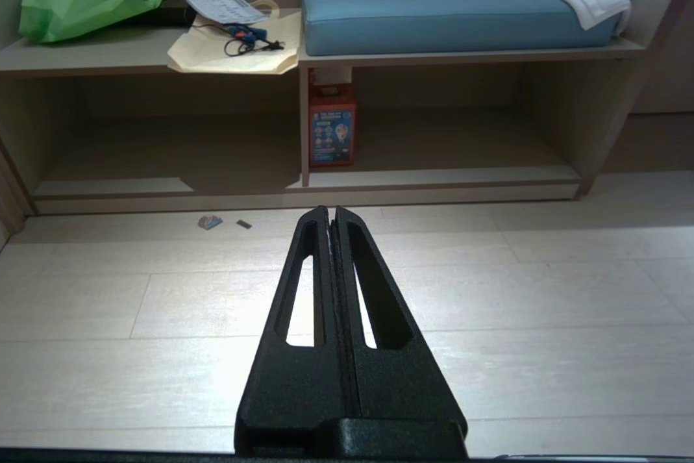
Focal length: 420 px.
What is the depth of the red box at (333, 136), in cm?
118.7
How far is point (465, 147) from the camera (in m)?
1.329
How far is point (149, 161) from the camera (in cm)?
131.3
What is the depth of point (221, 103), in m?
1.525
